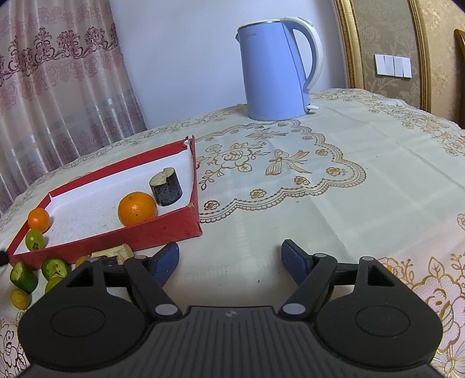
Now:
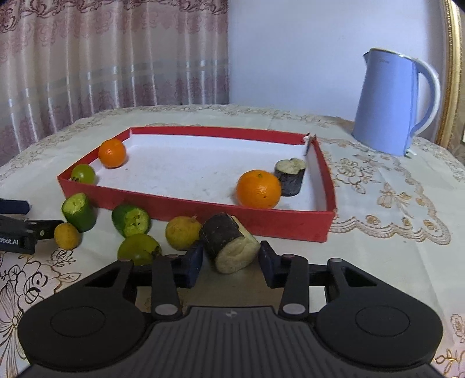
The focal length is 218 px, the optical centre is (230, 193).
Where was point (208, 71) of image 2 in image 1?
[117, 107]
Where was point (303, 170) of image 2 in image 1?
[171, 176]
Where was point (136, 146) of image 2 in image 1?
[58, 207]
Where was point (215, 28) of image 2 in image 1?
[112, 63]
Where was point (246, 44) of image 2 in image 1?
[144, 67]
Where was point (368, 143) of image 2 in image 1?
[264, 117]
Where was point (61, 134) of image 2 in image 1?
[5, 216]
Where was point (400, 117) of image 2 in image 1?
[286, 80]
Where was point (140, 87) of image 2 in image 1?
[60, 146]
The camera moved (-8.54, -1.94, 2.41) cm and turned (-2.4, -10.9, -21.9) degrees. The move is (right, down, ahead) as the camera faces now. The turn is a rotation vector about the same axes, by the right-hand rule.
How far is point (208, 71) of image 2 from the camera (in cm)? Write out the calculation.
Match in image 1: (117, 107)
Lens distortion: too large to triangulate
Depth by eye ≈ 118.0 cm
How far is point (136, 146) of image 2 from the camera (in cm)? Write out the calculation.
Match in image 1: (58, 207)
Lens distortion: too large to triangulate
Depth by eye ≈ 35.6 cm
